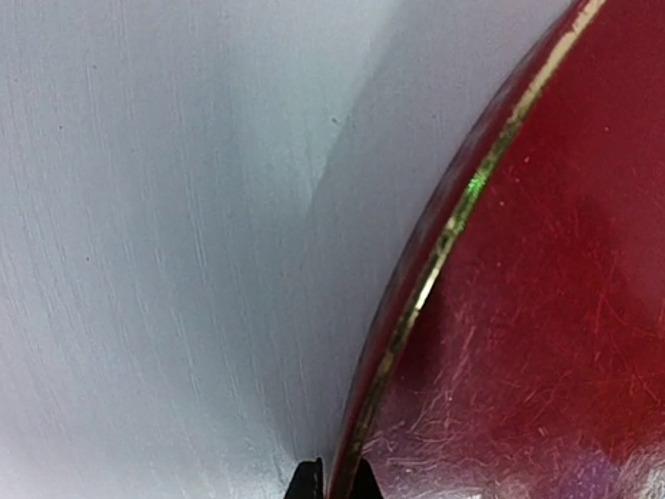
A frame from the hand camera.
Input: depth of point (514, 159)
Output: ~77mm
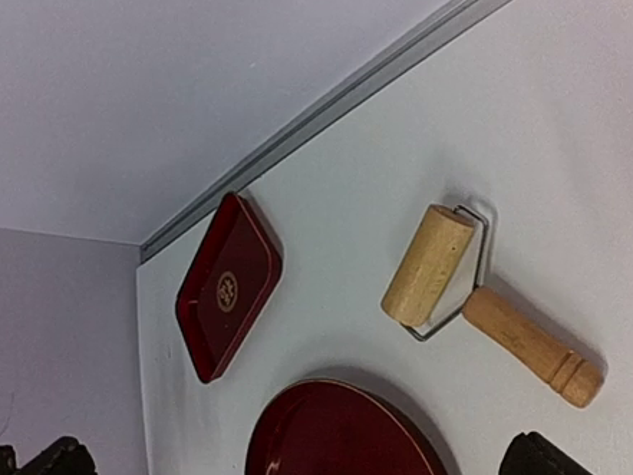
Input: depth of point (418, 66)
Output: ~445mm
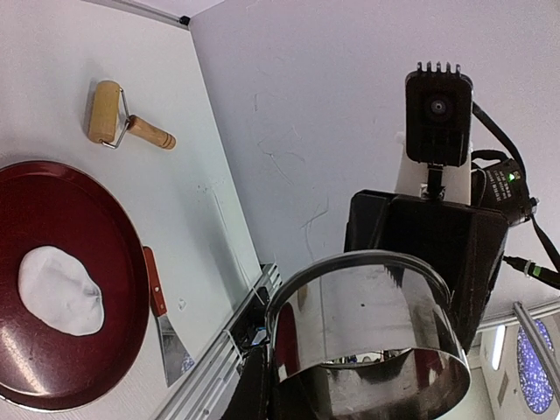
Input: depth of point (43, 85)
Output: ~306mm
